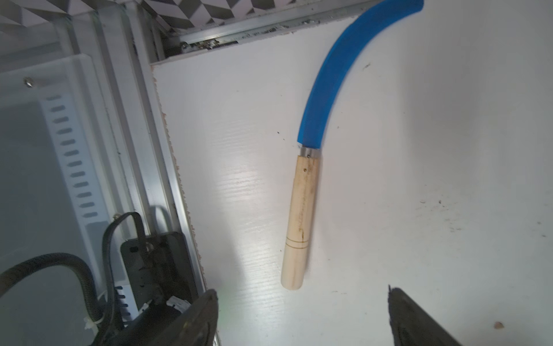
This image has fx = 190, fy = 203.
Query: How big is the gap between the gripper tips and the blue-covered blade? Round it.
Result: Roughly 23 cm
